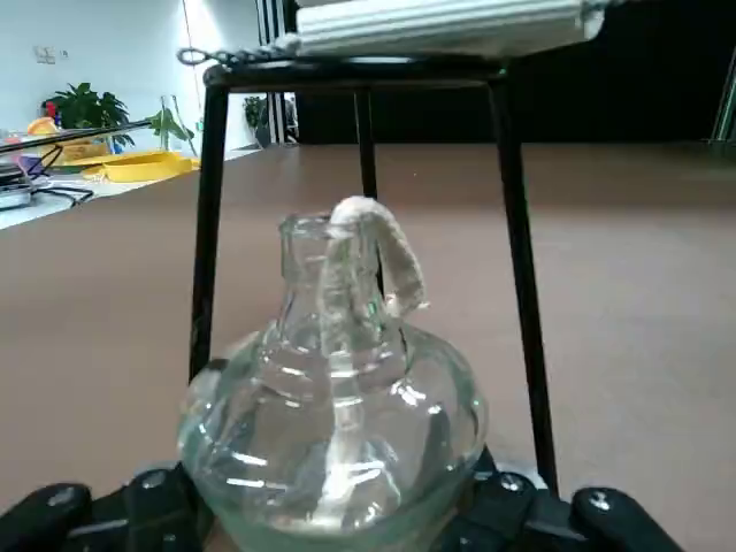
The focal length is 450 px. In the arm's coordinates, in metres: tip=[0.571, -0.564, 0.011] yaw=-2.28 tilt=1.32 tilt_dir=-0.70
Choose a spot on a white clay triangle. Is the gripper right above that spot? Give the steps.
White clay triangle: pixel (436, 23)
Going straight down, the gripper lands at: (348, 457)
Error right in the picture ≈ 0.027 m
Error up in the picture ≈ -0.024 m (measured parallel to the ground, though from here the point appears above the landing spot)
Picture right, in the arm's axes = (cos(yaw), sin(yaw)) = (cos(-2.28), sin(-2.28)) = (-0.651, -0.759)
Picture up, in the arm's axes = (-sin(yaw), cos(yaw)) = (0.759, -0.651)
Move = error right · picture right + error up · picture up = 0.027 · (-0.651, -0.759) + (-0.024) · (0.759, -0.651) = (-0.036, -0.005) m
Goal = tip + move = (0.571, -0.564) + (-0.036, -0.005) = (0.535, -0.569) m
Length of the move = √((-0.036)² + (-0.005)²) = 0.036 m
Lined up (within 0.02 m)? 0.036 ≥ 0.02, so no
